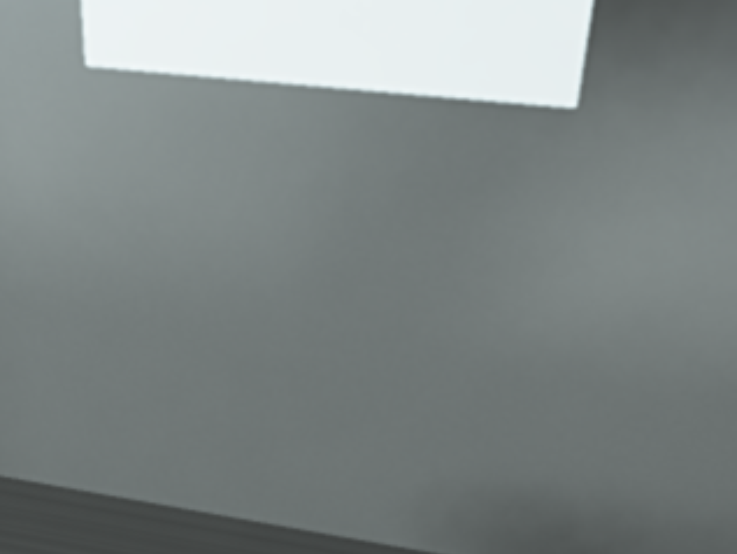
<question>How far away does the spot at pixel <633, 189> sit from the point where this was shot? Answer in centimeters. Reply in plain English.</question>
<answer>Roughly 13.6 cm from the viewpoint.</answer>
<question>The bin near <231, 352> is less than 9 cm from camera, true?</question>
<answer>no</answer>
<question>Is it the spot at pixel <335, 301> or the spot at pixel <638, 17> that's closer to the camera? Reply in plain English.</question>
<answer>the spot at pixel <638, 17></answer>
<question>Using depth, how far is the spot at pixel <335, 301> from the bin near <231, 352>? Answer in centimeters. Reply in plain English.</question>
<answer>approx 1.6 cm</answer>
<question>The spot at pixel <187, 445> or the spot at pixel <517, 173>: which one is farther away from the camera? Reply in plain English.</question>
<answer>The spot at pixel <187, 445> is further.</answer>
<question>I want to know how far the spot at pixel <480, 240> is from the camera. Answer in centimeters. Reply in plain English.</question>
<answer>Close to 14.1 cm.</answer>
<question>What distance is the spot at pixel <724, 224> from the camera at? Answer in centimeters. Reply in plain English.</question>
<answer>13.6 cm or so.</answer>
